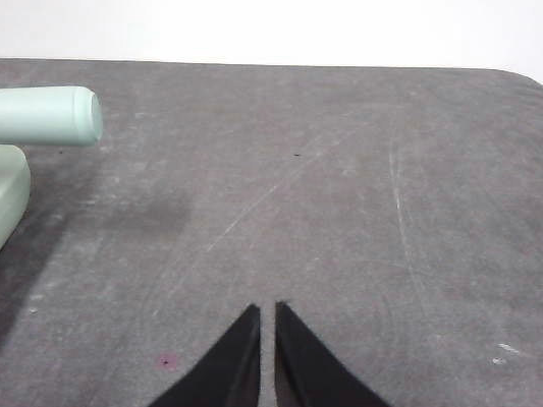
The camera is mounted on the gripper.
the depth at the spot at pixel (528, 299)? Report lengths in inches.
Approximately 11.8in.

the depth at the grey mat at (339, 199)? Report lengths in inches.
Approximately 15.2in.

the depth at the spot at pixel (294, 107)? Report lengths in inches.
Approximately 21.7in.

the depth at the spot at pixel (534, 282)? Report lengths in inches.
Approximately 12.3in.

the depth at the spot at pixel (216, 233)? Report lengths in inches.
Approximately 13.4in.

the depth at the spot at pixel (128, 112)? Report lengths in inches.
Approximately 20.3in.

